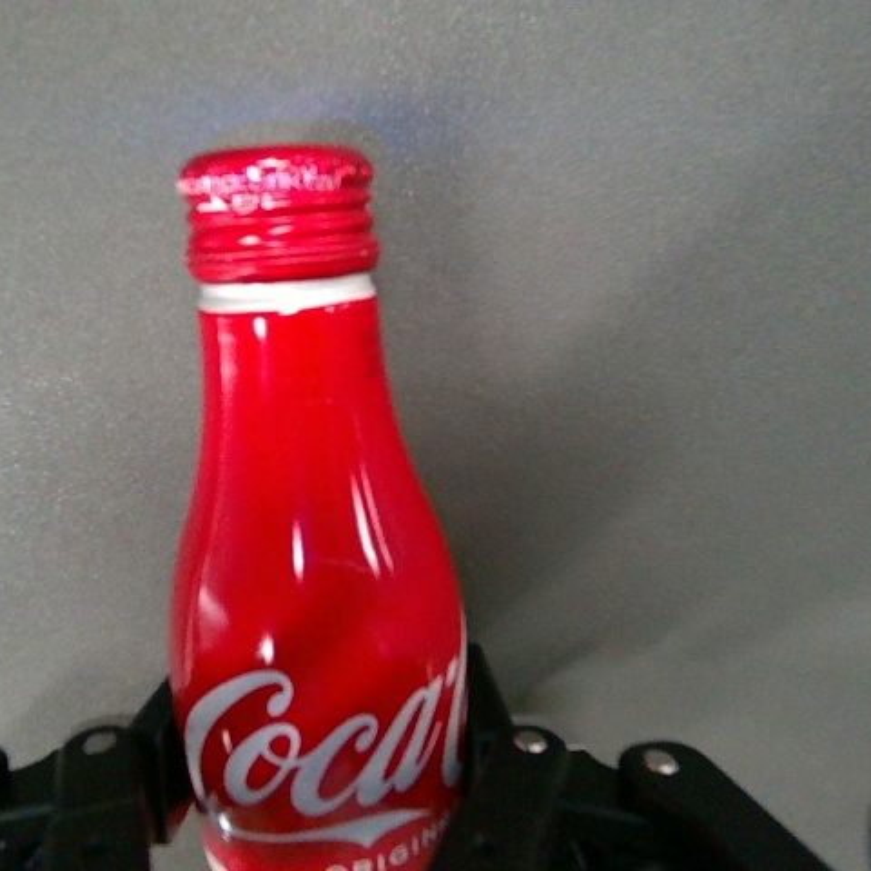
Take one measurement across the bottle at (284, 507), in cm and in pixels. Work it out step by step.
True span: about 3.8 cm
Endpoints: (191, 507), (429, 507)
Span in the image = 429 - 191 = 238 px
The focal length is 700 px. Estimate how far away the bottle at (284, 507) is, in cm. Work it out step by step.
Distance from the camera = focal length * true span / span in the image = 700 * 3.8 / 238 = 11.2 cm
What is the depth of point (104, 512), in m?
0.139
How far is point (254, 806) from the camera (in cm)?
10.8
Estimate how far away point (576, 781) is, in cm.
10.3
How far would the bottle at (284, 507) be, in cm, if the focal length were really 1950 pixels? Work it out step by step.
Distance from the camera = focal length * true span / span in the image = 1950 * 3.8 / 238 = 31.1 cm
